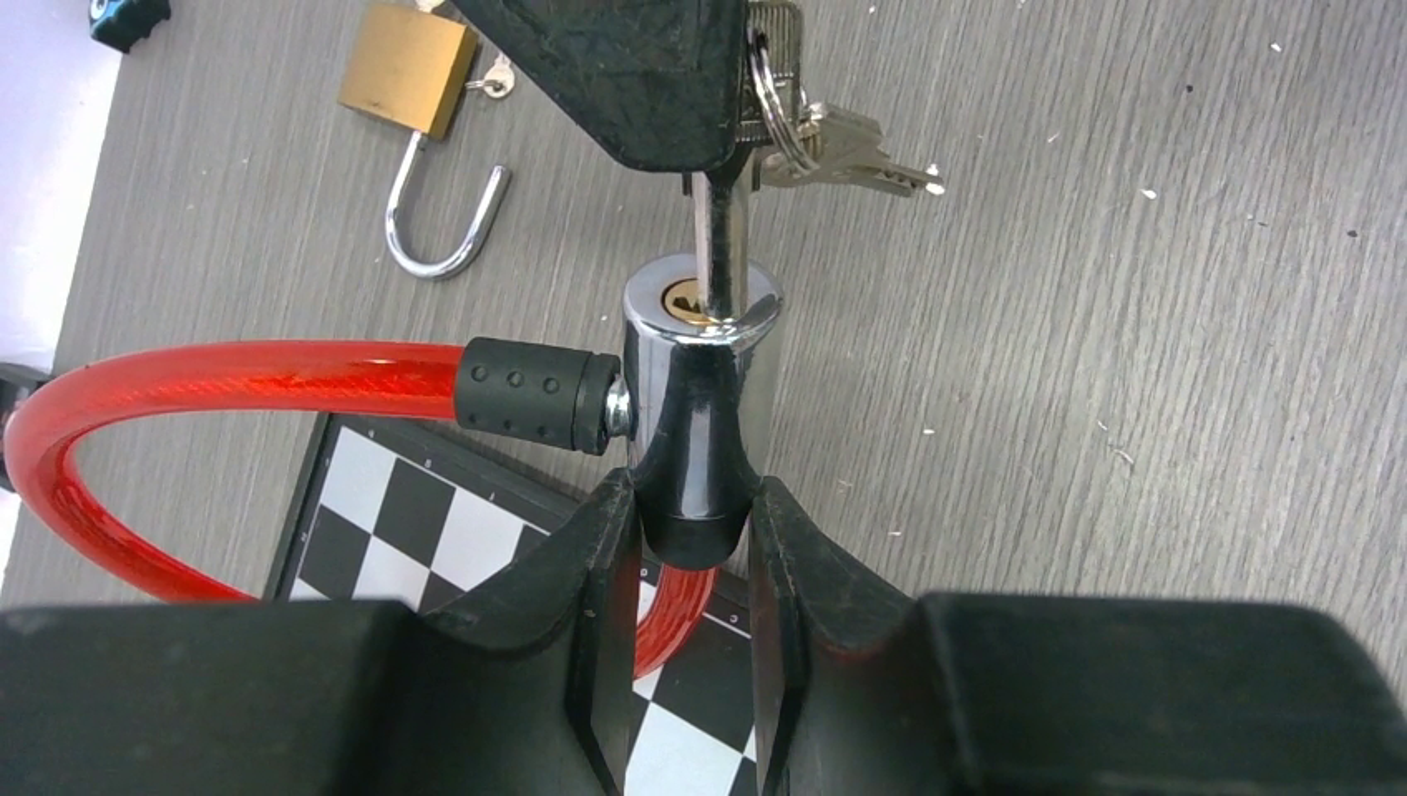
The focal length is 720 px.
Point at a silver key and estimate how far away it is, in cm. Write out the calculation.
Position in the image: (842, 136)
Edge pixels: (849, 184), (855, 113)
Size in pixels = √((855 - 849)² + (184 - 113)²) = 71 px
Actual size ≈ 1.0 cm
Distance = focal length · actual size / size in pixels = 720 · 1.0 / 71 = 10.1 cm
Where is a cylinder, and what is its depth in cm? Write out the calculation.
Position in the image: (701, 364)
Edge pixels: (632, 412), (770, 412)
Size in pixels = 770 - 632 = 138 px
Actual size ≈ 2.1 cm
Distance = focal length · actual size / size in pixels = 720 · 2.1 / 138 = 11.0 cm
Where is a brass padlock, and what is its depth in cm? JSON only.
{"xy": [412, 53], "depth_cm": 32.1}
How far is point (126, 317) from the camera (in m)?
0.421
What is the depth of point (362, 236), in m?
0.346
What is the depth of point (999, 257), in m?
0.227
